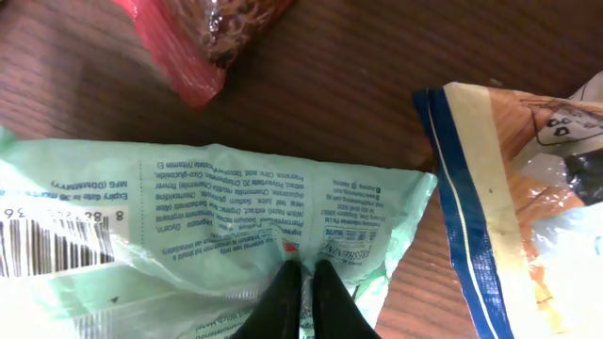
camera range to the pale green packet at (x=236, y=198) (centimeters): 8.8
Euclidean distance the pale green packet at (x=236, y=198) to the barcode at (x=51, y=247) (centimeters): 5.0
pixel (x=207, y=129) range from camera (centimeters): 9.2
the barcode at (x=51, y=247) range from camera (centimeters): 8.0
